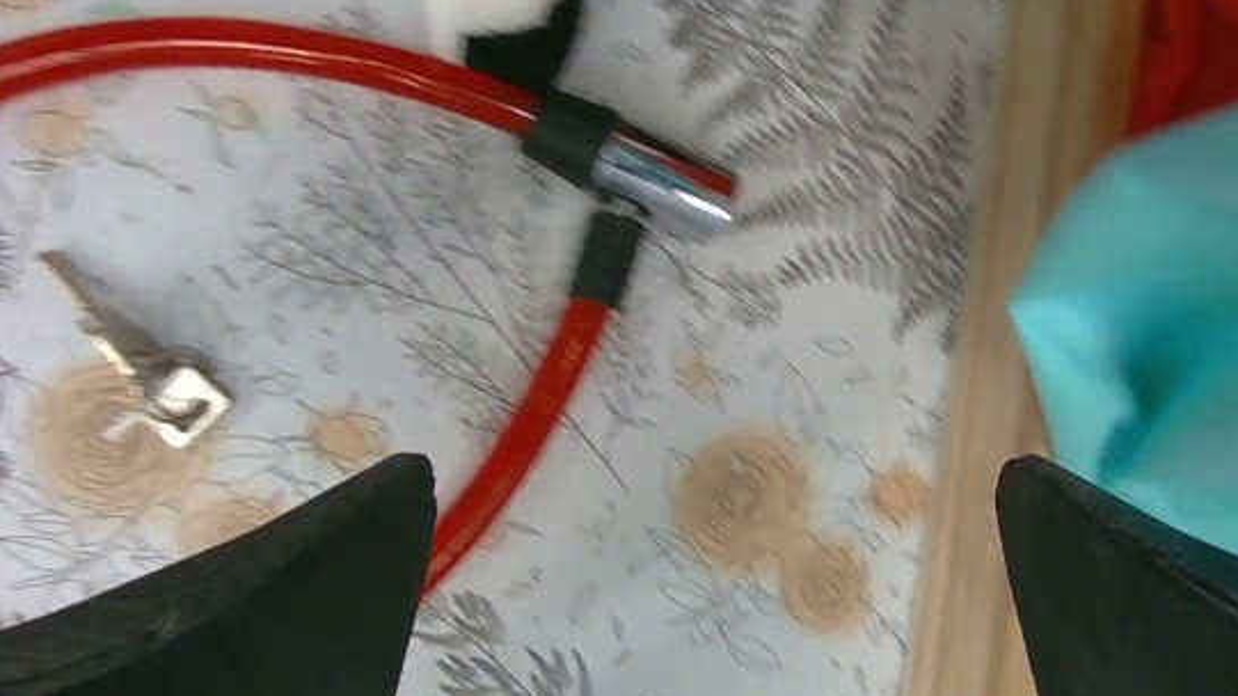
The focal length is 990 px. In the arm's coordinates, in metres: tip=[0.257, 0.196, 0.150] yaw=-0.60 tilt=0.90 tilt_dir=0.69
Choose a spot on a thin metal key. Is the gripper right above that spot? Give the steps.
Thin metal key: at (181, 397)
Spot straight below the gripper: (563, 409)
Offset right in the image: about -0.096 m
Offset up in the image: about 0.004 m
Image right, in the arm's axes = (cos(yaw), sin(yaw)) = (cos(-0.60), sin(-0.60)) = (0.825, -0.565)
Image up, in the arm's axes = (-sin(yaw), cos(yaw)) = (0.565, 0.825)
Move = offset right * image right + offset up * image up = -0.096 * (0.825, -0.565) + 0.004 * (0.565, 0.825) = (-0.077, 0.058) m
New position = tip + move = (0.257, 0.196) + (-0.077, 0.058) = (0.180, 0.254) m
Length of the move = sqrt((-0.077)^2 + 0.058^2) = 0.096 m
Lined up (within 0.02 m)? 0.096 >= 0.02, so no
